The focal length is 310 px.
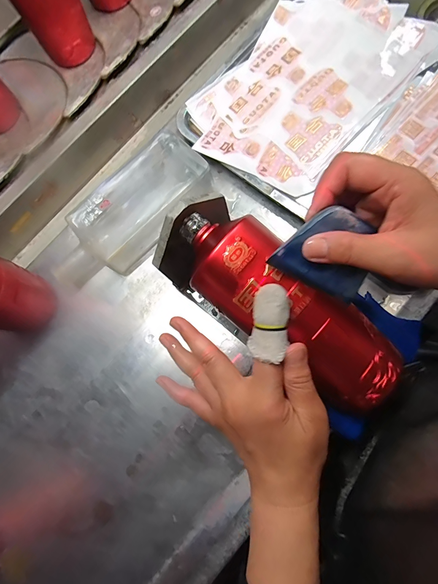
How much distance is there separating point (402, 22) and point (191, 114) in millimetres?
304

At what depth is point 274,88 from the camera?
0.431 meters

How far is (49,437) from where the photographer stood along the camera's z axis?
0.374 metres

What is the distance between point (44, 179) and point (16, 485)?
0.399 metres

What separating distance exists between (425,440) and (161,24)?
61.9 centimetres

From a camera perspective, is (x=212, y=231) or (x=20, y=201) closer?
(x=212, y=231)

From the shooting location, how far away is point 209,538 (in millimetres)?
318

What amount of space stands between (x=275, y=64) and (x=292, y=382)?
1.468ft

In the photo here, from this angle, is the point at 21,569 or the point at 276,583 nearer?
the point at 276,583

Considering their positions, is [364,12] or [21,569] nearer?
[21,569]

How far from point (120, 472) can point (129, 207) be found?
31.0cm

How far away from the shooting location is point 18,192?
422 millimetres

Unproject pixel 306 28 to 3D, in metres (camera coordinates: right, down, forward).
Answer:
(0.128, -0.382, 0.444)

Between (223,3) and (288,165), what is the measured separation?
0.281m

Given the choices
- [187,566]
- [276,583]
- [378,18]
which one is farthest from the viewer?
[378,18]

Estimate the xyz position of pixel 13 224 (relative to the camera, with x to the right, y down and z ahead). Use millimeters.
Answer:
(-294, -97, 438)

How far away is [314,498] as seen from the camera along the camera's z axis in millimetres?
231

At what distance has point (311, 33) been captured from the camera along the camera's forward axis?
0.442 metres

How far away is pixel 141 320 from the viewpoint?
15.30 inches

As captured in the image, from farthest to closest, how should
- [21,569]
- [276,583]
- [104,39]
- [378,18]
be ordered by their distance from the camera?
1. [104,39]
2. [378,18]
3. [21,569]
4. [276,583]

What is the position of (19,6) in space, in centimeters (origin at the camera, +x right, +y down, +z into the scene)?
(-25.7, -36.7, 39.4)

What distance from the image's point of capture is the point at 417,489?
247 millimetres

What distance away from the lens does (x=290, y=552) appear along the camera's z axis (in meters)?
0.220
